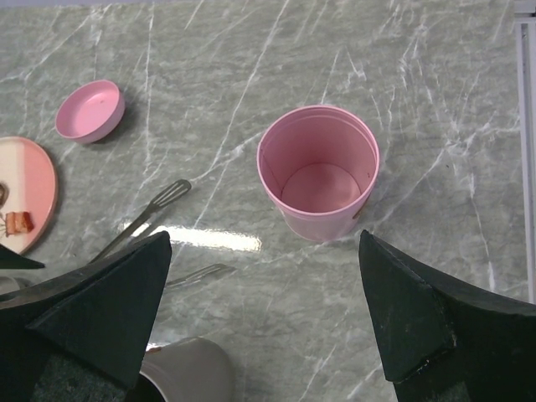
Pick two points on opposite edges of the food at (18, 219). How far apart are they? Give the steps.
True span ≈ 3.3 cm
Endpoints: (18, 212), (20, 234)
Span in pixels = √((20 - 18)² + (234 - 212)²) = 22 px
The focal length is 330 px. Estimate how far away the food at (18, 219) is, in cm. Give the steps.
Depth = focal length · true span / span in pixels = 330 · 3.3 / 22 = 49.5 cm
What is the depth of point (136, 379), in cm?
11.5
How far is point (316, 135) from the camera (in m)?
0.355
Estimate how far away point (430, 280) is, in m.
0.090
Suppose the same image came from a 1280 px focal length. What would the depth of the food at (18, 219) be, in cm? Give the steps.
Depth = focal length · true span / span in pixels = 1280 · 3.3 / 22 = 192.0 cm
